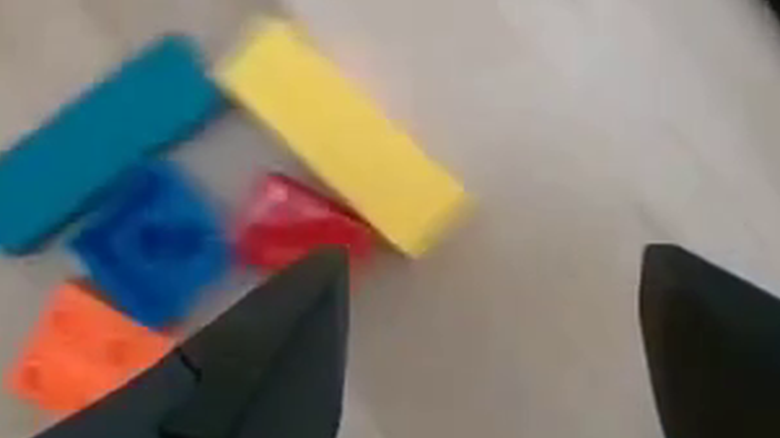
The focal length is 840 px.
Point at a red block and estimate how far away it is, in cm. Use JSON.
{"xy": [294, 221], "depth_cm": 22.2}
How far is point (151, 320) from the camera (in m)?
0.215
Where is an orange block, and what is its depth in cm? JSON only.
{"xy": [91, 348], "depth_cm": 21.3}
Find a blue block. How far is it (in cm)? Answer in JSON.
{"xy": [156, 102], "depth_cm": 22.3}
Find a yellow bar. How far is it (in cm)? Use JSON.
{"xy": [288, 86], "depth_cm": 22.3}
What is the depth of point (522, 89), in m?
0.237
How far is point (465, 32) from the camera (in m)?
0.238
